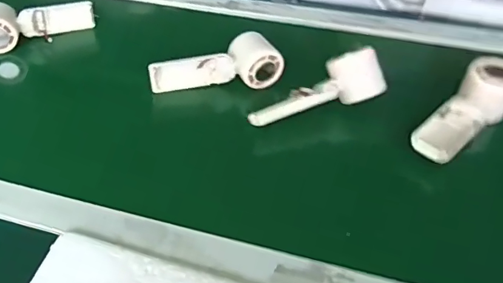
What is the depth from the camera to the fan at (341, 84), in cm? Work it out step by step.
Edge pixels: (247, 116), (382, 71)
Real size parallel to the image plane ≈ 17.3 cm
Size in pixels = √((382 − 247)² + (116 − 71)²) = 142 px
Focal length ≈ 470 px
Depth = focal length × real size ÷ size in pixels = 470 × 17.3 ÷ 142 = 57.3 cm
